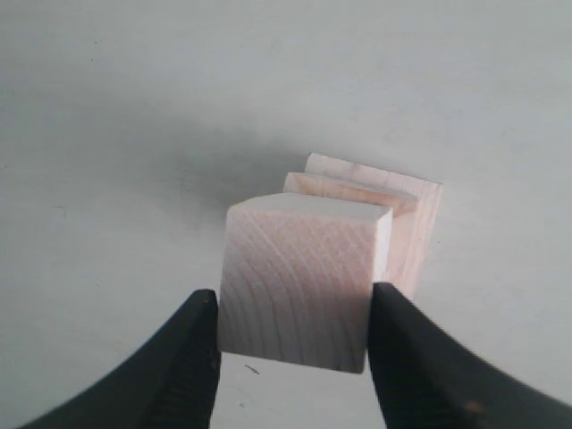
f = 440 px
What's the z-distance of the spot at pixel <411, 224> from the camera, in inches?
About 7.6 inches.
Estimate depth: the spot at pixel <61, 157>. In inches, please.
16.4 inches or so.
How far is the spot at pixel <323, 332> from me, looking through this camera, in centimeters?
Approximately 11.3 centimeters.
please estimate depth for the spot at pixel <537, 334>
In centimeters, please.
It's 30.5 centimeters away.
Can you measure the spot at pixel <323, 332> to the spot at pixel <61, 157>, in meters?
0.381 meters or so.
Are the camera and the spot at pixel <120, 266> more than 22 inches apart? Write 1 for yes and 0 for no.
0
